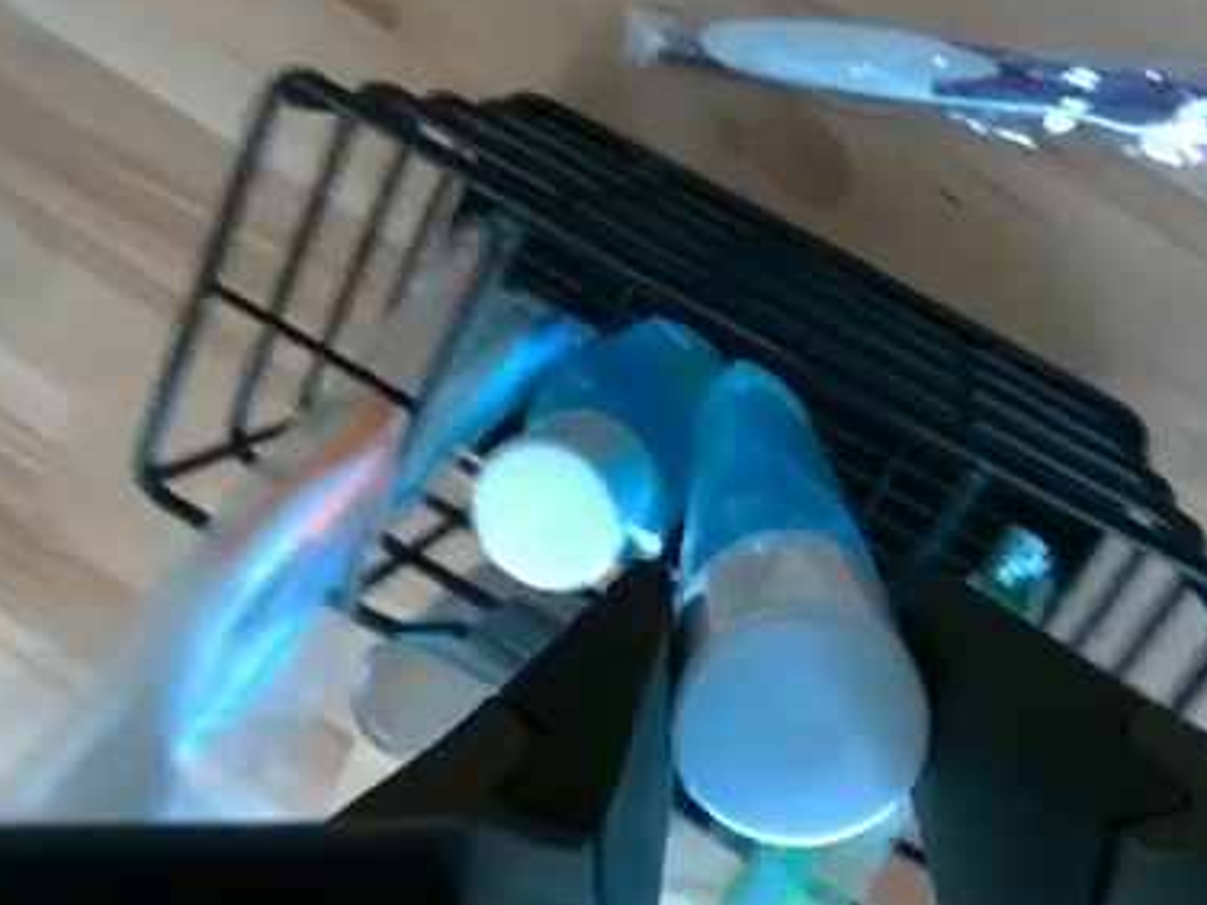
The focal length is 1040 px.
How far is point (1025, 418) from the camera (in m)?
0.205
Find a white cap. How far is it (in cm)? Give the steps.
Position in the image: (566, 499)
Edge pixels: (495, 559), (637, 444)
Span in pixels = √((637 - 495)² + (559 - 444)²) = 183 px
Actual span ≈ 2.5 cm
Distance from the camera = focal length · actual span / span in pixels = 1040 · 2.5 / 183 = 14.2 cm
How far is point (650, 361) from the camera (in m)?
0.174
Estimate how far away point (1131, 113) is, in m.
0.214
